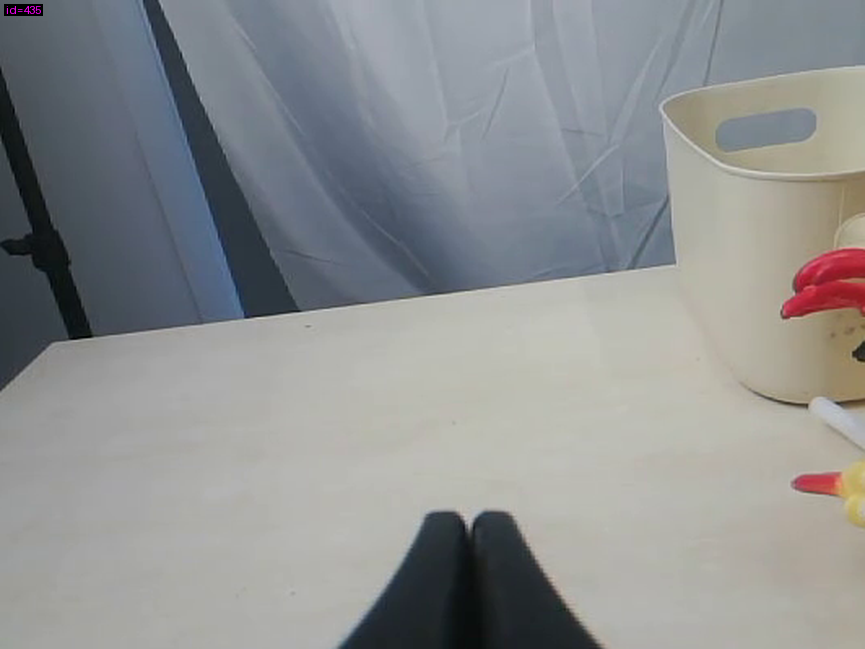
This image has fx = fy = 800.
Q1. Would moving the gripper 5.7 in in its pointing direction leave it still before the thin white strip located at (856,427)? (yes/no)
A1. Yes

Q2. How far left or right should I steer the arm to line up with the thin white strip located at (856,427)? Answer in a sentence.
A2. It's 8.4 in to the right.

